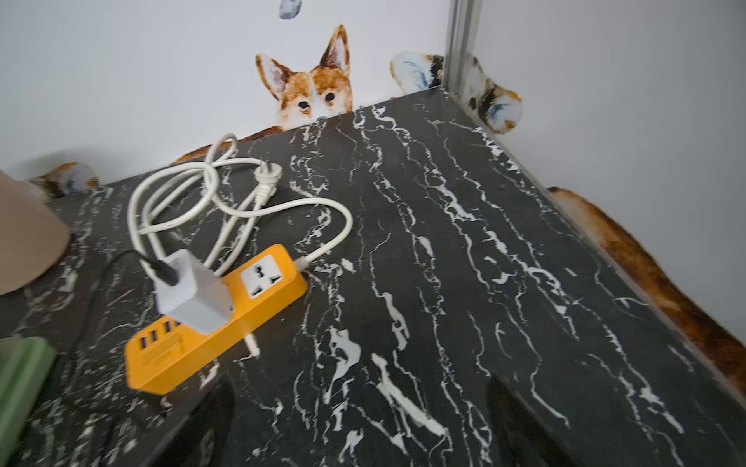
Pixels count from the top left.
<question>Left/right offset of the strip located at <222, 337> with respect to the end effector?
A. 12.7 cm right
B. 12.7 cm left</question>
<answer>B.</answer>
<question>Check the distance from my fingertips to the white charger block located at <189, 299>.
A. 35.3 cm
B. 16.3 cm</question>
<answer>B.</answer>
<question>What is the forward (approach-axis) distance from the jaw tips to the strip located at <222, 337>?
A. 10.8 cm
B. 15.6 cm</question>
<answer>A.</answer>
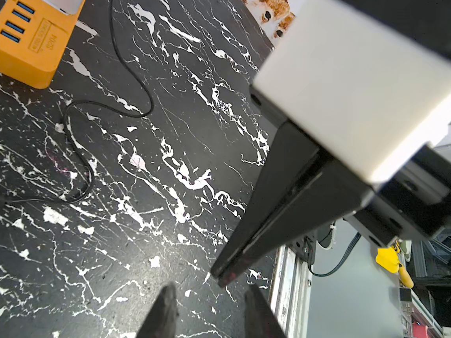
<question>Left/right offset of the orange power strip located at <23, 42> with respect to the end effector?
A. 15.3 cm right
B. 15.3 cm left</question>
<answer>B.</answer>
<question>What is the forward (approach-axis) distance from the jaw tips to the orange power strip located at <23, 42>?
A. 134.1 cm
B. 16.5 cm
C. 33.1 cm
D. 66.6 cm</question>
<answer>B.</answer>
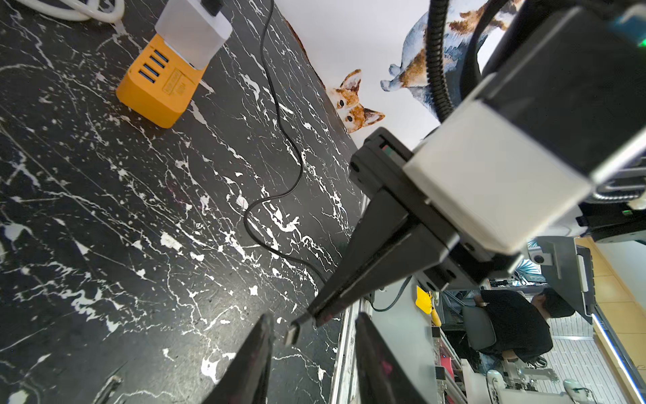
<question>Left/right offset of the white adapter located at <194, 32> with respect to the end effector?
A. 11.6 cm right
B. 11.6 cm left</question>
<answer>B.</answer>
<question>What is the forward (approach-axis) distance from the jaw tips to the white adapter located at <194, 32>?
A. 31.1 cm
B. 19.7 cm</question>
<answer>B.</answer>
